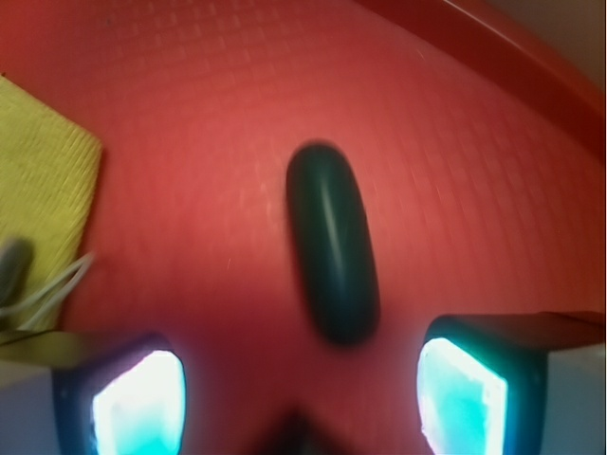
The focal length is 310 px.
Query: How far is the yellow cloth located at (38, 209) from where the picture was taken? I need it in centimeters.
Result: Roughly 10.4 cm
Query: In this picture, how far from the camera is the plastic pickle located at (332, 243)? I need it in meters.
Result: Roughly 0.098 m
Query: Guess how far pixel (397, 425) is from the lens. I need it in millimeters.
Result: Roughly 113 mm
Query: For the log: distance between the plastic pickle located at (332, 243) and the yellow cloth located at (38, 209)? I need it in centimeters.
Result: Roughly 10.3 cm
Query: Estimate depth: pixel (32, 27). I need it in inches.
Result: Roughly 4.5 in
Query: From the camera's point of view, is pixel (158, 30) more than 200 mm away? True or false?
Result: False
